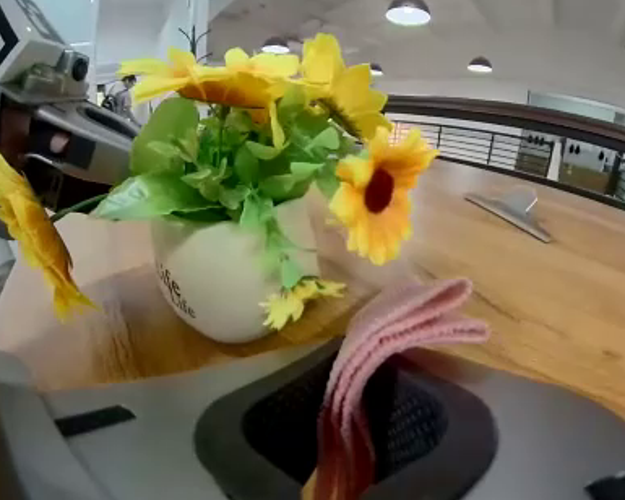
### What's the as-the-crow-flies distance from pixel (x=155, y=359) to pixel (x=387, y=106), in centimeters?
106.9 centimeters

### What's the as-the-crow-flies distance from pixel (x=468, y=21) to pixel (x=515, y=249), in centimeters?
580.4 centimeters

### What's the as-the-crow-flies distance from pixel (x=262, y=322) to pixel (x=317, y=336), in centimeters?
3.7 centimeters

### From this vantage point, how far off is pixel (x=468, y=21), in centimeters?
294.8 centimeters

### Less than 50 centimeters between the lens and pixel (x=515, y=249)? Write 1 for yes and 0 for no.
1

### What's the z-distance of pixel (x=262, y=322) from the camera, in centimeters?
14.6 centimeters

